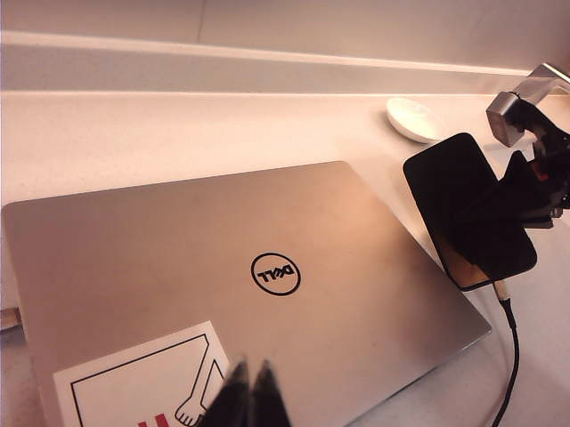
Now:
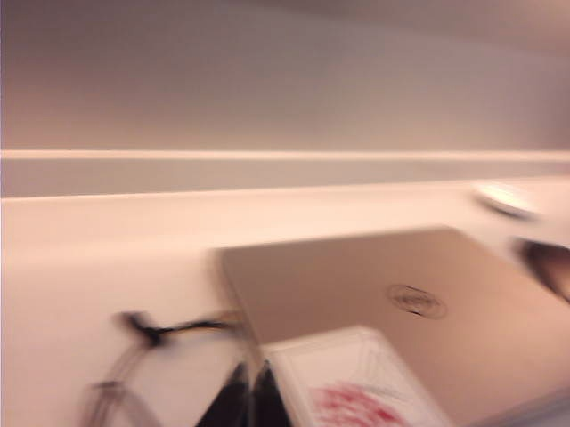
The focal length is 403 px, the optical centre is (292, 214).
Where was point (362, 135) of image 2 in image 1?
[261, 26]
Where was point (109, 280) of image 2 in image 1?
out of view
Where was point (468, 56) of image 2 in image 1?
out of view
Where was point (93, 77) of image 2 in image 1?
out of view
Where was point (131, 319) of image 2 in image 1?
out of view
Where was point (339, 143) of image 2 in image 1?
[231, 35]
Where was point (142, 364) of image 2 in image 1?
out of view
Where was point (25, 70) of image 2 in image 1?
out of view
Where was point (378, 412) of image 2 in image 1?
out of view
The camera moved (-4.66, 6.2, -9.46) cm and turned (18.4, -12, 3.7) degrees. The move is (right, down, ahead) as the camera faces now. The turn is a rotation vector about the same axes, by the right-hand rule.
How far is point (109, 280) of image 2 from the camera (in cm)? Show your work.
Same point in image 1: out of view, so can't triangulate
Depth ≈ 36.0 cm
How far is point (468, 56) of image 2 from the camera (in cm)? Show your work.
Same point in image 1: out of view, so can't triangulate
Depth ≈ 64.5 cm
